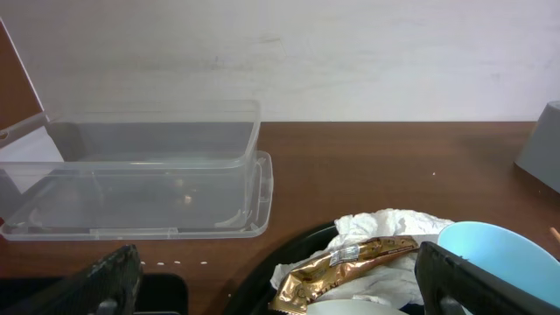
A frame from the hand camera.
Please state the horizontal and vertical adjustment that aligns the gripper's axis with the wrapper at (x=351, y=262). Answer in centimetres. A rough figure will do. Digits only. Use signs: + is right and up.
7, -13
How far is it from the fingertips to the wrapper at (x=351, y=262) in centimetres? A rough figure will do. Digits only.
19
